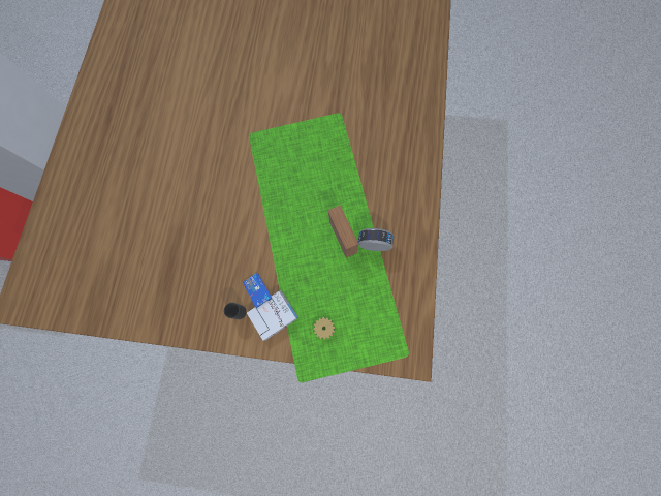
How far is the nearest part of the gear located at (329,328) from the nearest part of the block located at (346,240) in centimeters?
15.7 cm

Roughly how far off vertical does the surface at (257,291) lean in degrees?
69°

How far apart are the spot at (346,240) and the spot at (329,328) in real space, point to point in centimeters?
21.2 cm

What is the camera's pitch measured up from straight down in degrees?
15°

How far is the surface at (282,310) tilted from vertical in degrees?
90°

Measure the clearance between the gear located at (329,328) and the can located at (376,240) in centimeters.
19.0 cm

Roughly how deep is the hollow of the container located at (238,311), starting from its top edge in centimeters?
5.9 cm

